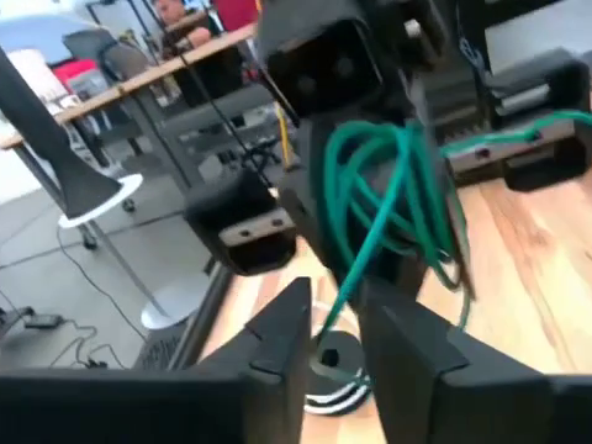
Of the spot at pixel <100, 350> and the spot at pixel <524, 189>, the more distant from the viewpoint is the spot at pixel <100, 350>.
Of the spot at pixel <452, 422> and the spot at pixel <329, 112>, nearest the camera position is the spot at pixel <452, 422>.
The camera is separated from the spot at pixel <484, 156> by 17.3 cm.
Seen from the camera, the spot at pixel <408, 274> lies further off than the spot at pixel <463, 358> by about 6.8 cm.
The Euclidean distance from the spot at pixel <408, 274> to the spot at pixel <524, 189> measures 9.2 cm.
